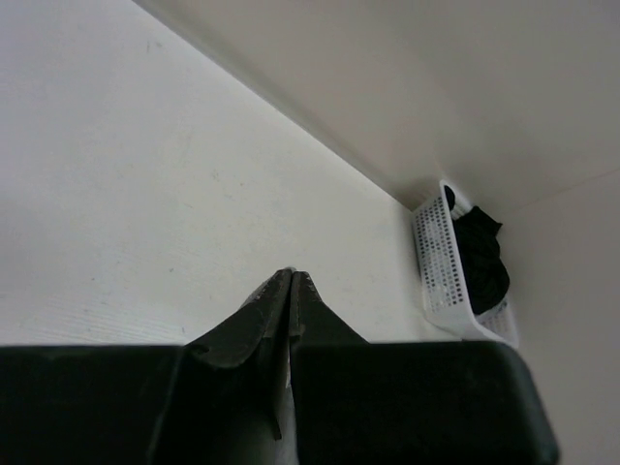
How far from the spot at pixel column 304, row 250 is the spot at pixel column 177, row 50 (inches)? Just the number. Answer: 13
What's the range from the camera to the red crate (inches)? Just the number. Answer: No red crate in this image
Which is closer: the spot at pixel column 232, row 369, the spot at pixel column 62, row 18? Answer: spot at pixel column 232, row 369
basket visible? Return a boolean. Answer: True
